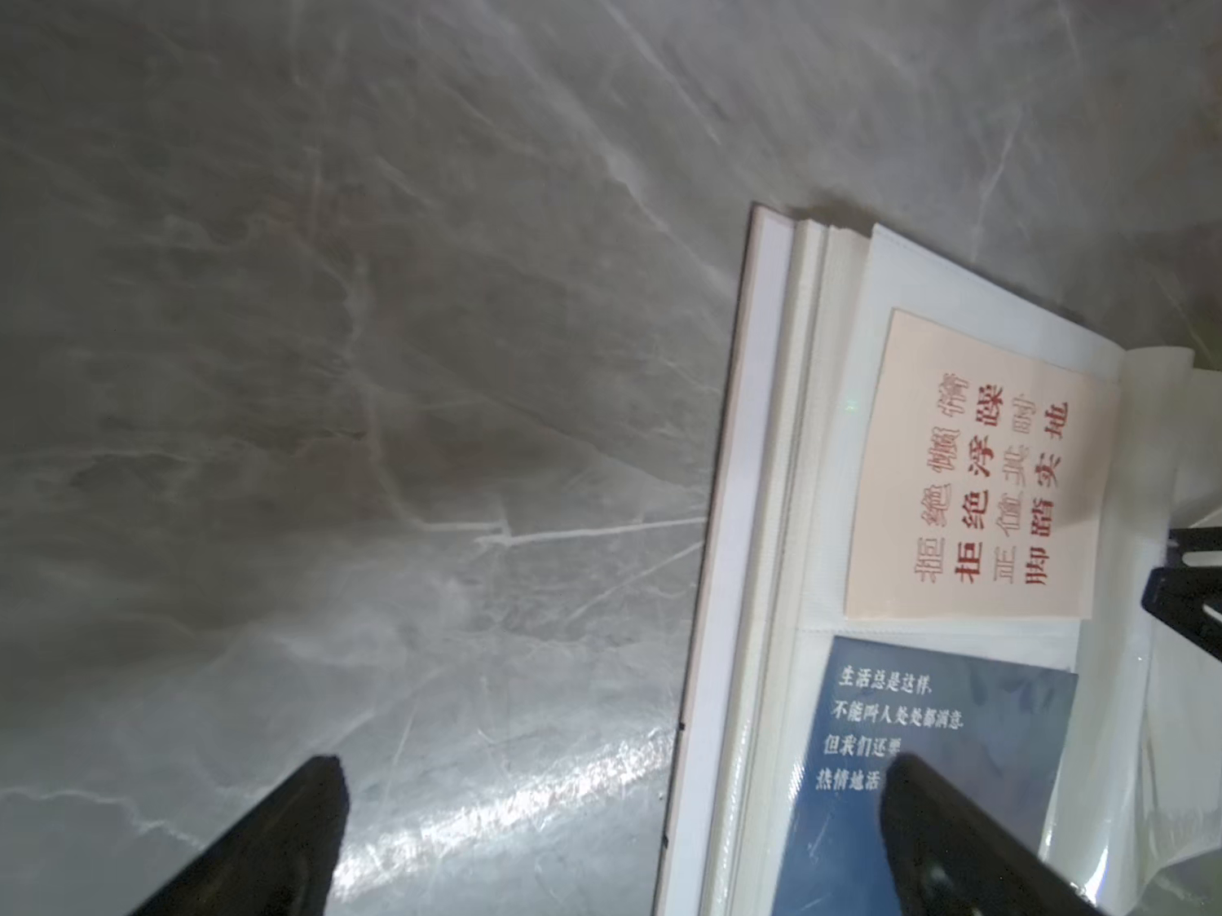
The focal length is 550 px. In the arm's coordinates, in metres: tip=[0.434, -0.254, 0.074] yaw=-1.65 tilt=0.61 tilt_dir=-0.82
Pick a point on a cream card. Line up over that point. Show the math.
Cream card: pixel (990, 427)
Where the gripper would land: (520, 678)
Offset right in the picture ≈ 0.179 m
Offset up in the picture ≈ 0.064 m
Picture right, in the arm's axes = (cos(yaw), sin(yaw)) = (cos(-1.65), sin(-1.65)) = (-0.079, -0.997)
Picture up, in the arm's axes = (-sin(yaw), cos(yaw)) = (0.997, -0.079)
Move = offset right · picture right + offset up · picture up = 0.179 · (-0.079, -0.997) + 0.064 · (0.997, -0.079) = (0.050, -0.184) m
Target = tip + move = (0.434, -0.254) + (0.050, -0.184) = (0.484, -0.438) m
Length of the move = √(0.050² + (-0.184)²) = 0.191 m
Lined up to begin with (within 0.02 m)? 0.191 ≥ 0.02, so no
